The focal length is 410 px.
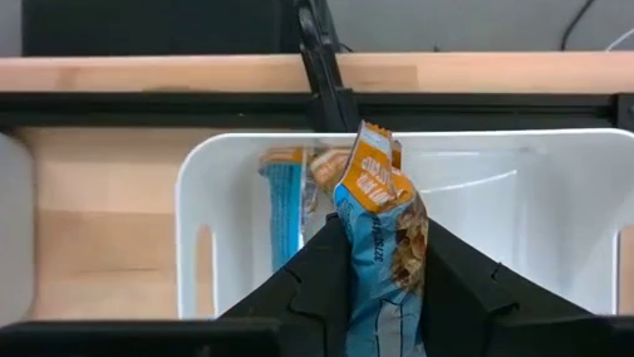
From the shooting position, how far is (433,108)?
218mm

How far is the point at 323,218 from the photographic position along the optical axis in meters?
0.20

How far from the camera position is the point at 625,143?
0.500ft

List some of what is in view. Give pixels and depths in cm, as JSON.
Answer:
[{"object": "white bin", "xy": [539, 194], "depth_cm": 21.5}, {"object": "blue-wrapped granola bar", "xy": [376, 231], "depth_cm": 8.5}]

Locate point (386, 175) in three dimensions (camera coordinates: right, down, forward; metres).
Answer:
(0.016, -0.001, 0.092)

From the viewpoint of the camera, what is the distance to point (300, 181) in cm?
20.3

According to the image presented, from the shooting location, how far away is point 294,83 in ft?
0.80

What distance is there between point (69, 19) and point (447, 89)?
648 millimetres

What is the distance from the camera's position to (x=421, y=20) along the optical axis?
1.05 metres

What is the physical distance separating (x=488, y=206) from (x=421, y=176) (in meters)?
0.04

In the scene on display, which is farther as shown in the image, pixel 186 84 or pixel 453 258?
pixel 186 84

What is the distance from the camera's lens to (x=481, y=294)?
0.06 meters

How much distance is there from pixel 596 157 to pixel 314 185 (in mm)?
127

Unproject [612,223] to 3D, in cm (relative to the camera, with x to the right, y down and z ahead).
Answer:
(13.5, 2.1, 17.7)

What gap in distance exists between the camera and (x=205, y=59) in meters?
0.25

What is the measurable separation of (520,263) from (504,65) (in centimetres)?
11.4

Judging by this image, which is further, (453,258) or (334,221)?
(334,221)

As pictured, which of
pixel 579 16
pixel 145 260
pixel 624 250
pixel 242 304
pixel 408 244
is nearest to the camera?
pixel 242 304
